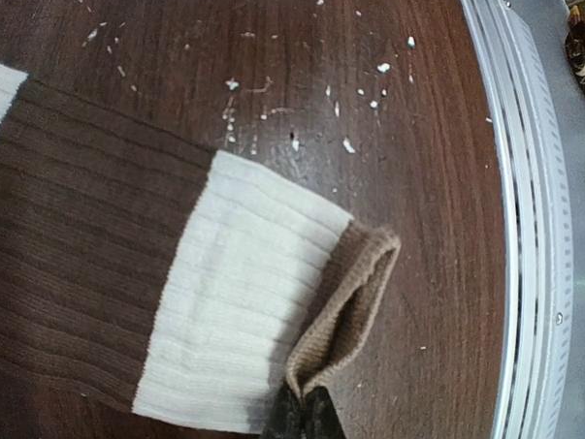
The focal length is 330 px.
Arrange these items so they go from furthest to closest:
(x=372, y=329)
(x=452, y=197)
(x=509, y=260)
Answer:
(x=509, y=260), (x=452, y=197), (x=372, y=329)

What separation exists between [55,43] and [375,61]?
12.3 cm

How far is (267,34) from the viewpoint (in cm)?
10.6

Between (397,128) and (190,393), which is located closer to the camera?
(190,393)

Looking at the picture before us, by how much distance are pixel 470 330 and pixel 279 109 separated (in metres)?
0.13

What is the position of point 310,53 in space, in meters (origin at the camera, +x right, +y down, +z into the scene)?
(0.007, -0.063, 0.113)

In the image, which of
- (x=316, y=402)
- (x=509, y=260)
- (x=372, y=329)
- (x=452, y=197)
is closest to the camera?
(x=316, y=402)

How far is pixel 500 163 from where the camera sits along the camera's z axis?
166mm

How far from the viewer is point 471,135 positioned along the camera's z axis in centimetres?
15.4

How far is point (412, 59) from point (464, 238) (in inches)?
3.58

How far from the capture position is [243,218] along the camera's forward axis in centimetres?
9.3

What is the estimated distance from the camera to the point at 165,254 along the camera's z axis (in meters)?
0.08

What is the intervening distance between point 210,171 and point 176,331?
4.6 cm

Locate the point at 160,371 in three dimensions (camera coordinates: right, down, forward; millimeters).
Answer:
(-37, 42, 78)

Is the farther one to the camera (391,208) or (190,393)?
(391,208)

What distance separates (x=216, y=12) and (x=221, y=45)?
0.01 meters

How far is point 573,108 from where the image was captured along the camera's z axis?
27.1 cm

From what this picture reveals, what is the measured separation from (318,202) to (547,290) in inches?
7.84

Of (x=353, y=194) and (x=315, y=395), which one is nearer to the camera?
(x=315, y=395)

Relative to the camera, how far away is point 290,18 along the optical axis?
11.1cm

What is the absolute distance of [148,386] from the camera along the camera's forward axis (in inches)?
3.03

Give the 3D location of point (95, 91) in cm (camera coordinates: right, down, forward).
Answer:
(-5.8, -3.8, 7.9)

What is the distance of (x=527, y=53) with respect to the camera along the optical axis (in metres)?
0.22
